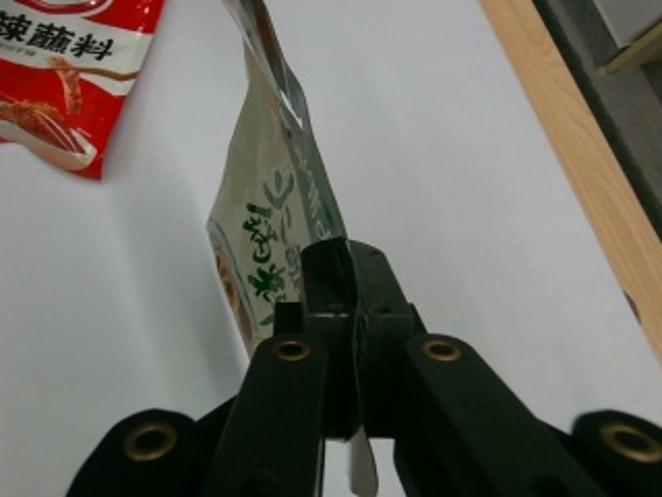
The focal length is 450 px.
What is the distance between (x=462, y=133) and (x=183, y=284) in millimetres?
252

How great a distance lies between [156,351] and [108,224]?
8.7cm

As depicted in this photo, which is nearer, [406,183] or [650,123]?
[406,183]

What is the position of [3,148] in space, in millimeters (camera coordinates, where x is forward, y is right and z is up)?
(272, -211, 65)

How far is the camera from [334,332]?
8.1 cm

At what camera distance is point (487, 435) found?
54 mm

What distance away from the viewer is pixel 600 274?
1.232 ft

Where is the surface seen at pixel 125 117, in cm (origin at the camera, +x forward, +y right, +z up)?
(30.2, -14.3, 9.1)

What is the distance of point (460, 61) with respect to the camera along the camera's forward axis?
399 millimetres

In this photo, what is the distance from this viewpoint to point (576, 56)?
1356mm

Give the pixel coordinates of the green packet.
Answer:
[274,197]

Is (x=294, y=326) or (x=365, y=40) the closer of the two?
(x=294, y=326)

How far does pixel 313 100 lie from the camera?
1.139 ft

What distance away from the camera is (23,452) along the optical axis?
0.765ft

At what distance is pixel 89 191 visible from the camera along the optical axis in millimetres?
281

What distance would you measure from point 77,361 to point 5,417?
4.6 centimetres

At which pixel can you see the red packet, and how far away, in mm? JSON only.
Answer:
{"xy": [36, 63], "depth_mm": 277}

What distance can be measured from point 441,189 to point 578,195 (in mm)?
150

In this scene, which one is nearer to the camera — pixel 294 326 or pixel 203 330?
pixel 294 326
